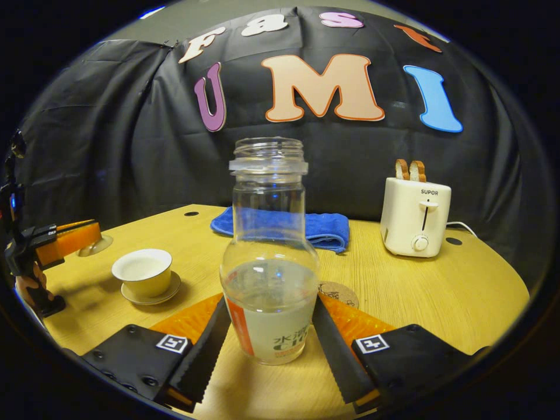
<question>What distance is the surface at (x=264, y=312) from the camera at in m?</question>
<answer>About 0.083m from the camera.</answer>
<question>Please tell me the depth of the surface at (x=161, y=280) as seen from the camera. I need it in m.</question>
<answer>That's 0.181m.</answer>
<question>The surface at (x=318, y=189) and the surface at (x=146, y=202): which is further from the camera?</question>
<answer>It's the surface at (x=146, y=202).</answer>
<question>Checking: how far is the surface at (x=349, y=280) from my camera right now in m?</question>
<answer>It's roughly 0.249m from the lens.</answer>
